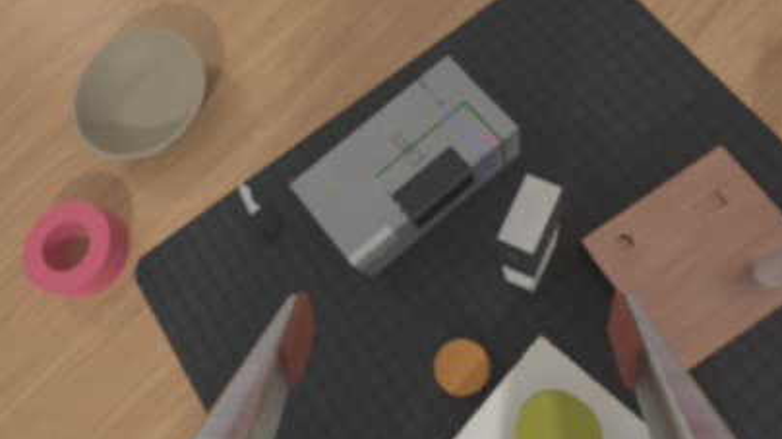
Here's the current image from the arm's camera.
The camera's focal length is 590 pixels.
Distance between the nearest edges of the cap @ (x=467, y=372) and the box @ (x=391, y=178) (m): 0.059 meters
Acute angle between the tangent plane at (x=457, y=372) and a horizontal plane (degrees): 0°
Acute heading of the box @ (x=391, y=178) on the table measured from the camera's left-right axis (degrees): 38°
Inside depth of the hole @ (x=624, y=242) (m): 0.007 meters
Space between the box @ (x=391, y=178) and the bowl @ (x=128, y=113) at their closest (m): 0.091 meters
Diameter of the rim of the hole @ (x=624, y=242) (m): 0.009 meters
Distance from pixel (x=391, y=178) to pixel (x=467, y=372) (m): 0.113 meters
